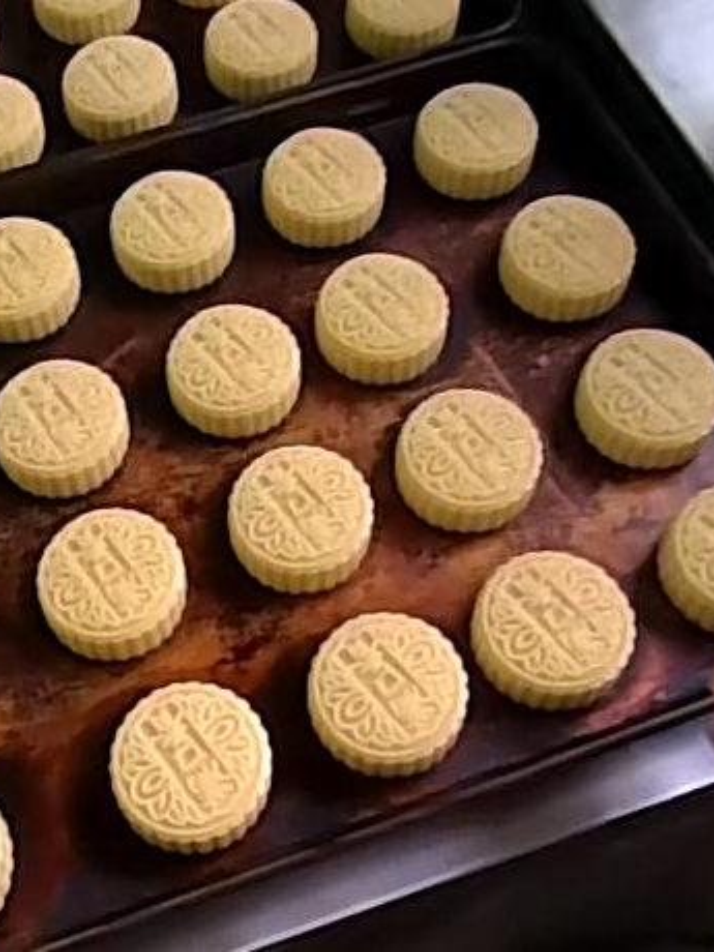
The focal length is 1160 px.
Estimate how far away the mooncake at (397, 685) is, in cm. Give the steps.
Edge pixels: (387, 612), (387, 778)
Actual size: about 7.1 cm
Size in the image = 778 - 612 = 166 px
Depth = focal length * actual size / size in the image = 1160 * 7.1 / 166 = 49.6 cm
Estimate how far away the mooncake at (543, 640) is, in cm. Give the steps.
Edge pixels: (468, 629), (637, 629)
Actual size: about 7.4 cm
Size in the image = 637 - 468 = 169 px
Depth = focal length * actual size / size in the image = 1160 * 7.4 / 169 = 50.8 cm
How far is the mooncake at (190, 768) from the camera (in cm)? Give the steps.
Edge pixels: (190, 681), (190, 854)
Actual size: about 7.3 cm
Size in the image = 854 - 681 = 173 px
Depth = focal length * actual size / size in the image = 1160 * 7.3 / 173 = 48.9 cm
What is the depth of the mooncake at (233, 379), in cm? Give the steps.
Edge pixels: (164, 371), (302, 371)
Actual size: about 7.0 cm
Size in the image = 302 - 164 = 138 px
Depth = focal length * actual size / size in the image = 1160 * 7.0 / 138 = 58.8 cm
